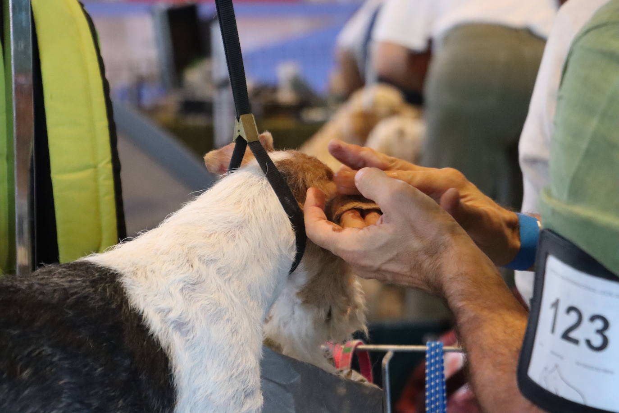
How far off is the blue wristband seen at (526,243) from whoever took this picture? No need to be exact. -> about 36 inches
